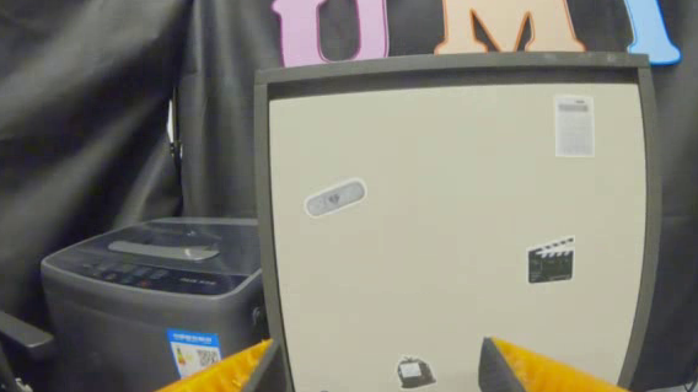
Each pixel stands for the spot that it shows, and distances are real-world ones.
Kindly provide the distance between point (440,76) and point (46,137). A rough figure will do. approx 69 cm
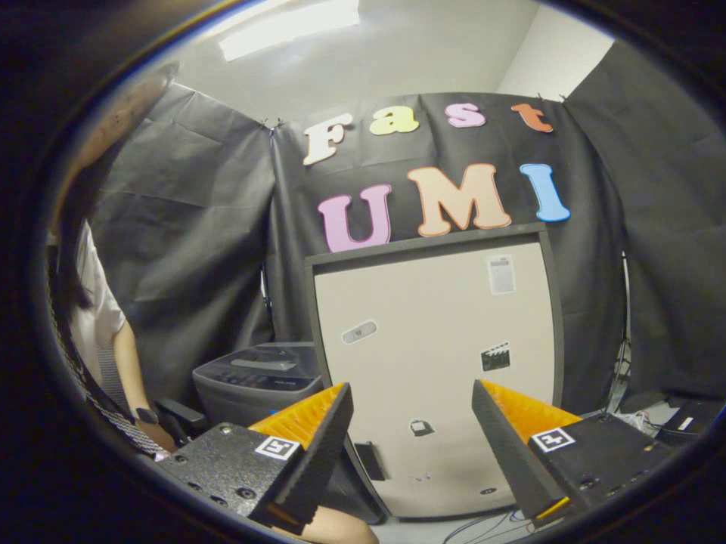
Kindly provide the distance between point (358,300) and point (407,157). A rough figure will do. approx 80 cm
